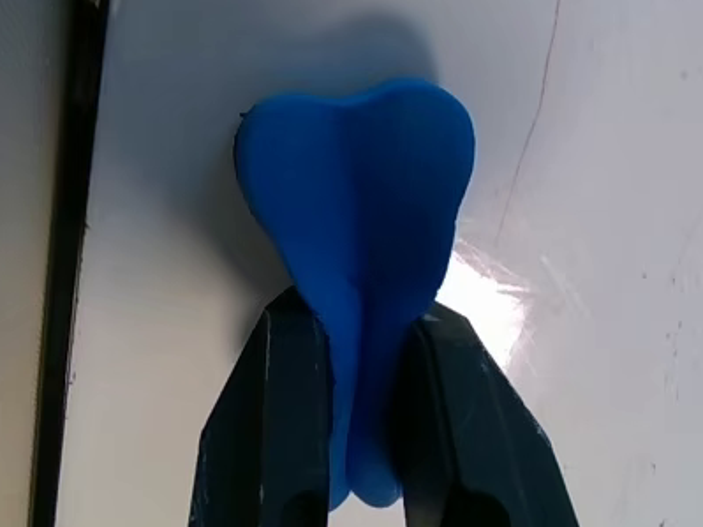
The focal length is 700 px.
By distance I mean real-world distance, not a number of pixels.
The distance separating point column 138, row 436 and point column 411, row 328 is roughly 3 inches.
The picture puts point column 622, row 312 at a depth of 6 inches.
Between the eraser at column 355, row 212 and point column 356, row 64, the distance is 1 inch.
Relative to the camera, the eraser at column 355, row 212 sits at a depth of 4 inches.
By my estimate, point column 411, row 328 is 4 inches from the camera.
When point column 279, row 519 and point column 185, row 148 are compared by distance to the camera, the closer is point column 279, row 519.
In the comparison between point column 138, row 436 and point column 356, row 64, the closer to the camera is point column 356, row 64.
